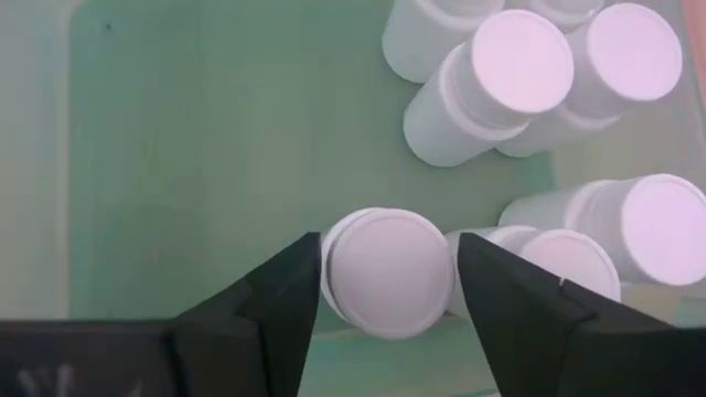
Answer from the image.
- Find the depth of the bottle near (388, 274). (in centimeters) Tell me briefly.
- I'd say 9.7 centimetres.
